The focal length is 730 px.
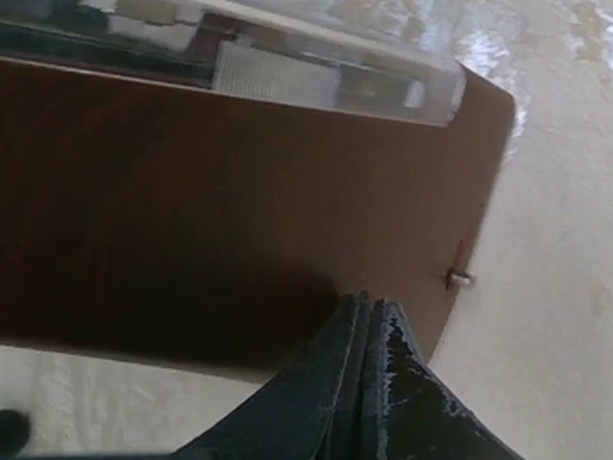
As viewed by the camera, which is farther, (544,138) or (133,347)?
(544,138)

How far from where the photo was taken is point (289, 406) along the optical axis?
9.2 centimetres

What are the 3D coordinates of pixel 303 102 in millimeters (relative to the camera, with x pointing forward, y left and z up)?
(131, 0, 23)

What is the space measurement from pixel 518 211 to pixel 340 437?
173 millimetres

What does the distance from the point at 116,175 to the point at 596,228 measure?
17.9 centimetres

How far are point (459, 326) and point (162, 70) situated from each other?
0.548 feet

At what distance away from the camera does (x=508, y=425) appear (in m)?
0.241

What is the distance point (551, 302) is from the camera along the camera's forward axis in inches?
9.37

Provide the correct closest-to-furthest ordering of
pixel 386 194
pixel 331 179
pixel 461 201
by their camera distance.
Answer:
pixel 331 179 → pixel 386 194 → pixel 461 201

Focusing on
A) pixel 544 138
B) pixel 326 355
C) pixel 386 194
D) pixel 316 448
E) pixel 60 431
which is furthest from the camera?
pixel 60 431

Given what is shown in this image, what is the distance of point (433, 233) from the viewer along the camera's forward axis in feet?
0.670

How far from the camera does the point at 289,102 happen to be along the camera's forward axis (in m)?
0.128

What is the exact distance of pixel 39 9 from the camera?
92 millimetres

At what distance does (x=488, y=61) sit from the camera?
245 mm

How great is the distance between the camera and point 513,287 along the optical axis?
24.2 centimetres

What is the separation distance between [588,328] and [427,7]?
0.124m

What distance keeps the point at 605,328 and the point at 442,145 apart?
0.315 ft

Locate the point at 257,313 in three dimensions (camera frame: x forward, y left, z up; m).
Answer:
(0.139, 0.009, -0.015)

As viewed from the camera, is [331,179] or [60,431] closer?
[331,179]

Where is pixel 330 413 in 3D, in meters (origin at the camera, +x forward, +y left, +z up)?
(0.089, -0.003, -0.022)

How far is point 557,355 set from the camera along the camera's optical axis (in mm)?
237

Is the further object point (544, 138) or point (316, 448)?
point (544, 138)
